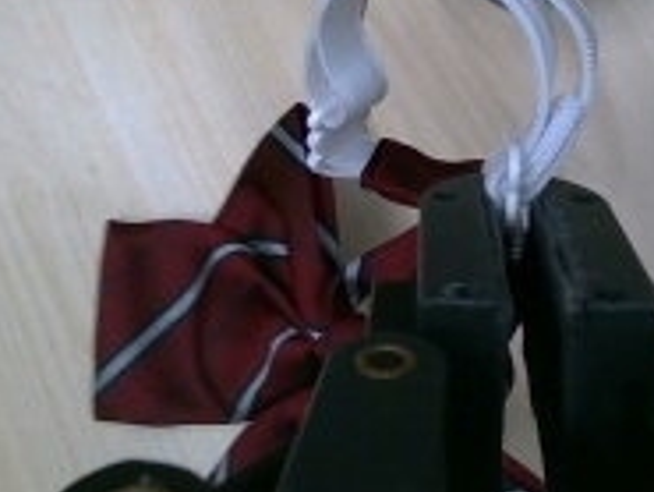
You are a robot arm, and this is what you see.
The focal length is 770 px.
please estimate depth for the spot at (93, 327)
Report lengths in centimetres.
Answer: 25.4 centimetres
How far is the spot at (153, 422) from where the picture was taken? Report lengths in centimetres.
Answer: 24.6 centimetres
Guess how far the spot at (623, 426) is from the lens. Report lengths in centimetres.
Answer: 7.4 centimetres
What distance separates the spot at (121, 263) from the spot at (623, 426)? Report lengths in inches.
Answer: 7.9 inches
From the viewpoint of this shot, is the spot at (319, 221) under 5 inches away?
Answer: nope
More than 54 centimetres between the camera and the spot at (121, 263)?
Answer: nope
